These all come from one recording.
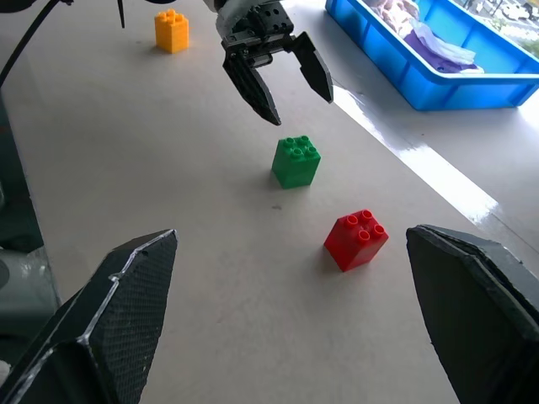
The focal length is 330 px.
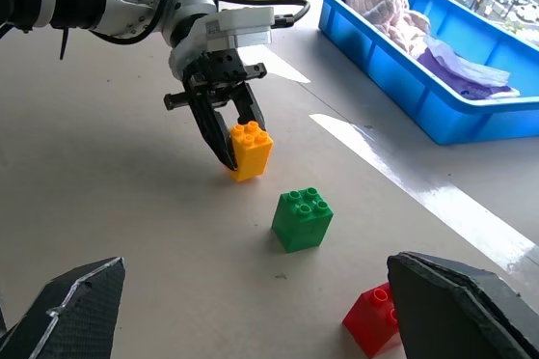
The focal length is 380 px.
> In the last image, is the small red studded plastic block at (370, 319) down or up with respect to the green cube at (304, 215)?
Down.
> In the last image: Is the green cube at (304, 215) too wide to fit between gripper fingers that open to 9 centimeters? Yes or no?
No.
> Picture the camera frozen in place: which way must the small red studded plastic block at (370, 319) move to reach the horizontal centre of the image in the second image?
Left.
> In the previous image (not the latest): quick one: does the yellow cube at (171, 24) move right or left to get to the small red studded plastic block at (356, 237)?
Right.
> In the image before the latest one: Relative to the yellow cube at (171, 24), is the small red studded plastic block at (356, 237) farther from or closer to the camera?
Closer.
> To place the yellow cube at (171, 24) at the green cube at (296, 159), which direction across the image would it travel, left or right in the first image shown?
Right.
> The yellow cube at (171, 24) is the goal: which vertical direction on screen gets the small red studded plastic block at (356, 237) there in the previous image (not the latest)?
Up.
